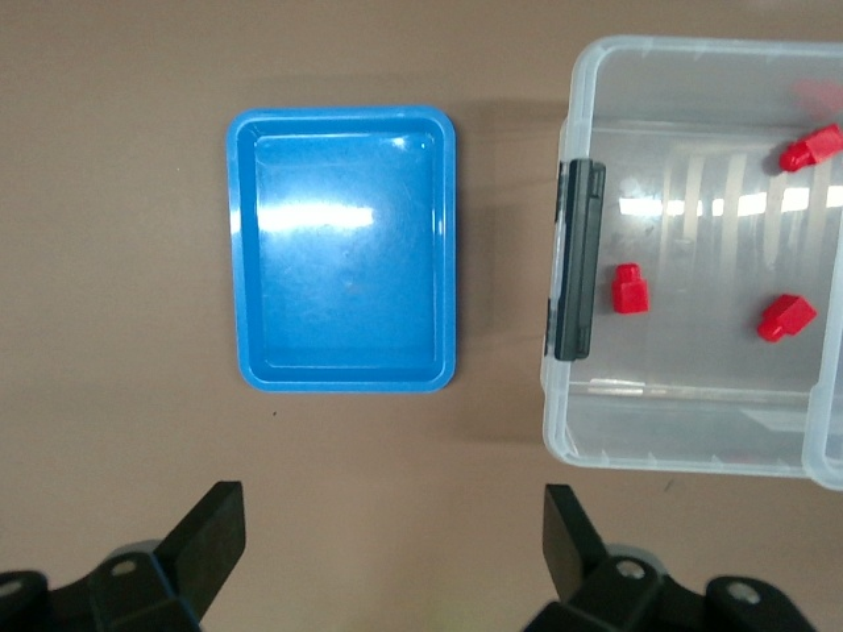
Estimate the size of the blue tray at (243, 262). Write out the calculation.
Actual size: about 32.8 cm
Opposite edges: (341, 108), (341, 391)
Apparent size = 391 - 108 = 283 px
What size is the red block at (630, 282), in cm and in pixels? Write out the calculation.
Actual size: about 5.8 cm
Opposite edges: (630, 263), (630, 314)
Apparent size = 314 - 263 = 51 px
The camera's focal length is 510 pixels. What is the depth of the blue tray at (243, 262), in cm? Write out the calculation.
Distance from the camera = focal length * actual size / apparent size = 510 * 32.8 / 283 = 59.1 cm
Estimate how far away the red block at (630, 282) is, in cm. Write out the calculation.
Distance from the camera = focal length * actual size / apparent size = 510 * 5.8 / 51 = 58.0 cm
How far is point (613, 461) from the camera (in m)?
0.48
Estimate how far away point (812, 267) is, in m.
0.61
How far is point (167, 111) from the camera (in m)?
0.61
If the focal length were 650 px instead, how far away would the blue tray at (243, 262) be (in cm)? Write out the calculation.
Distance from the camera = focal length * actual size / apparent size = 650 * 32.8 / 283 = 75.3 cm
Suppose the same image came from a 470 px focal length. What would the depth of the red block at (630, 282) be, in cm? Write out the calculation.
Distance from the camera = focal length * actual size / apparent size = 470 * 5.8 / 51 = 53.5 cm
